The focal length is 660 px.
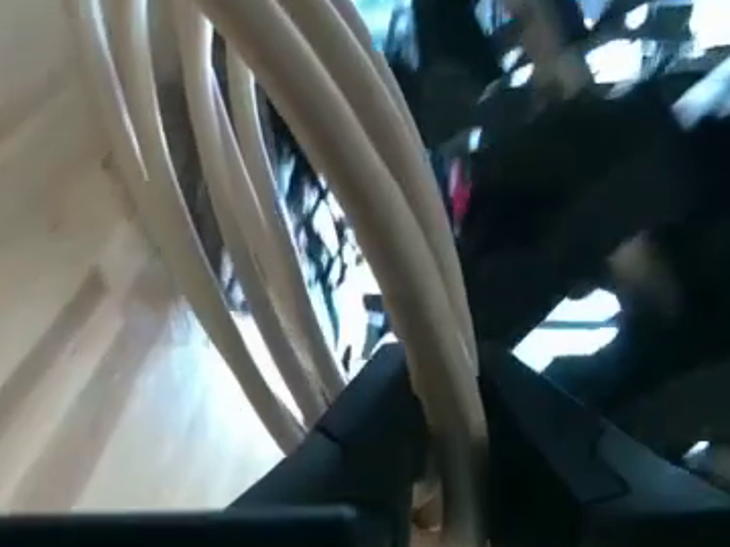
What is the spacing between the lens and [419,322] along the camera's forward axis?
8.1 cm

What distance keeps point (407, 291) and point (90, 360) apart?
0.334m

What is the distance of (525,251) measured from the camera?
0.164 meters

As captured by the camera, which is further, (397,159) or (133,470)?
(133,470)

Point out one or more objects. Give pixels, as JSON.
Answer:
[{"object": "coiled cable", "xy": [356, 175]}]

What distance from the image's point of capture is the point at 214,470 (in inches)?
20.30

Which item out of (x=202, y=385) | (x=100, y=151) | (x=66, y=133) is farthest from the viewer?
(x=202, y=385)

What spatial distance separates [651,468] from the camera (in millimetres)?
64

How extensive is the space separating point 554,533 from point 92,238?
354 mm

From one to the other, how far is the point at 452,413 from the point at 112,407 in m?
0.350

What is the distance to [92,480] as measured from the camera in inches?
14.67

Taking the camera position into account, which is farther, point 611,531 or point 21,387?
point 21,387

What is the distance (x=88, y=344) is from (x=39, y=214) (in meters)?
0.079

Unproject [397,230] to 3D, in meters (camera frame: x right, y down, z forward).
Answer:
(0.004, -0.005, 0.077)

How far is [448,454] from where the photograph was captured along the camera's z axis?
85mm

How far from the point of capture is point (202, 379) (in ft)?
1.627

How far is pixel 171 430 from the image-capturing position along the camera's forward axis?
45.5 cm

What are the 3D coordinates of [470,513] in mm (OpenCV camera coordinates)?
(14, 31, 87)
